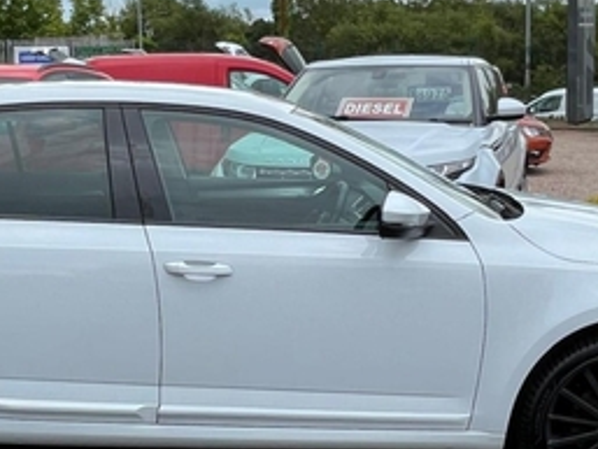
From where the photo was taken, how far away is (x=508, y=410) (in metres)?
4.27

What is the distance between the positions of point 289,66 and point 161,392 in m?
12.9

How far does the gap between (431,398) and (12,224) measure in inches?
64.7

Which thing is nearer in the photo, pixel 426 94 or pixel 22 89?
pixel 22 89

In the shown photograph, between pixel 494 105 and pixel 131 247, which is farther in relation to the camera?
pixel 494 105

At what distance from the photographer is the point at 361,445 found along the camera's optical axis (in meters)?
4.24

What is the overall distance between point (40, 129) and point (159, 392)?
1.07m

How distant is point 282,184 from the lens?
169 inches

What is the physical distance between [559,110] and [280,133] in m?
29.1

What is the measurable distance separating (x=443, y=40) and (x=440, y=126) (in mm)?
33314

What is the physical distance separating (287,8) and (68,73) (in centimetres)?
4353

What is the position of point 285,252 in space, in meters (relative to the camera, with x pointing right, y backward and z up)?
(-0.05, -4.13, -0.10)

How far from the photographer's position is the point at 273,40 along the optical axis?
665 inches

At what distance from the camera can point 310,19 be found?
5534 cm

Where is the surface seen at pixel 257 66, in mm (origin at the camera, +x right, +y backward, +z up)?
(-462, -12621, 1727)

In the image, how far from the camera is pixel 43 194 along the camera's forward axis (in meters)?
4.19

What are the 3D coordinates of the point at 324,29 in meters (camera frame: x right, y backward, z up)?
(1.16, -54.31, 9.13)

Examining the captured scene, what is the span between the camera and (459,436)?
4.27 metres

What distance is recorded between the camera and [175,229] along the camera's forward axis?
13.6ft

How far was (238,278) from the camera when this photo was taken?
4098 millimetres
